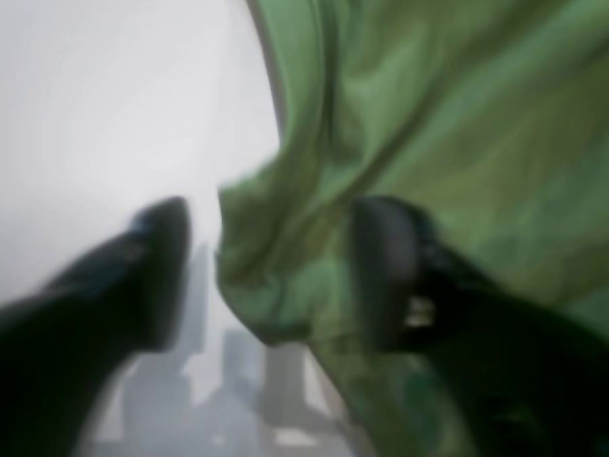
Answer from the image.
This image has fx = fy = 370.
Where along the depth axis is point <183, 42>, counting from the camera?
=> 15.2 cm
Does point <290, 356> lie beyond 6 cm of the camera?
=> yes
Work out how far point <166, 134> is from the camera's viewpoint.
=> 15.3 cm
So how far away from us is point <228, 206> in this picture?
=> 13.1 cm
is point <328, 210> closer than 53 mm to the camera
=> no
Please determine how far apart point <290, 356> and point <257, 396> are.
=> 2.5 cm
